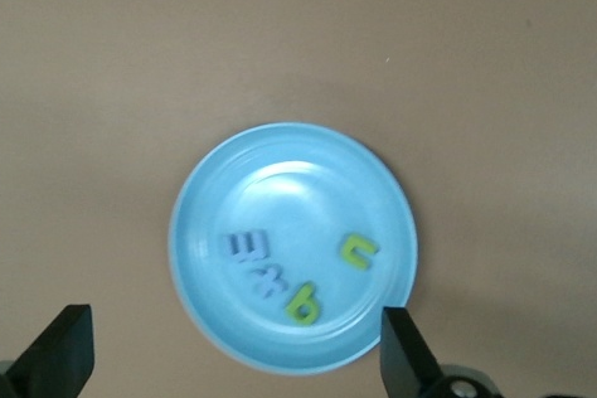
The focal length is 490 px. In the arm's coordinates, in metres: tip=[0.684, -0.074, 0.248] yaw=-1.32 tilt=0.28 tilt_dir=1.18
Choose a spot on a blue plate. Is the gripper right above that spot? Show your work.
Blue plate: at (292, 243)
Going straight down, the gripper lands at: (323, 246)
Offset right in the picture ≈ -0.025 m
Offset up in the picture ≈ 0.001 m
Picture right, in the arm's axes = (cos(yaw), sin(yaw)) = (cos(-1.32), sin(-1.32)) = (0.248, -0.969)
Picture up, in the arm's axes = (-sin(yaw), cos(yaw)) = (0.969, 0.248)
Move = offset right × picture right + offset up × picture up = -0.025 × (0.248, -0.969) + 0.001 × (0.969, 0.248) = (-0.005, 0.024) m
Target = tip + move = (0.684, -0.074) + (-0.005, 0.024) = (0.679, -0.050) m
Distance to move = √((-0.005)² + 0.024²) = 0.025 m
Lined up (within 0.02 m)? 0.025 ≥ 0.02, so no
